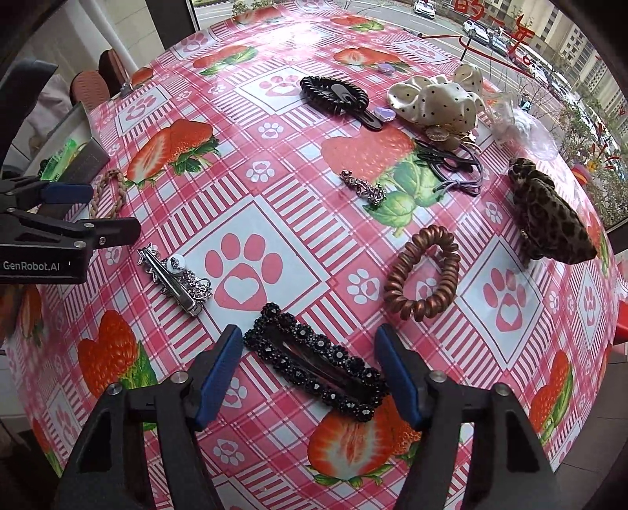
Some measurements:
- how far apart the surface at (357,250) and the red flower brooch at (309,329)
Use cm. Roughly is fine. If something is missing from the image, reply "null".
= null
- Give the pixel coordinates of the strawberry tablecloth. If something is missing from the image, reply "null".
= (275,220)
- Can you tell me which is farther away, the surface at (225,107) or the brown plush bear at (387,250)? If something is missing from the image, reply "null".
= null
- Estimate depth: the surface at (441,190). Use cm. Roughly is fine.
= 15
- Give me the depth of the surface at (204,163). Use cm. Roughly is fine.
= 15
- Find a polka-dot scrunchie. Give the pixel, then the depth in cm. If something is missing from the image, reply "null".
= (436,100), 14 centimeters
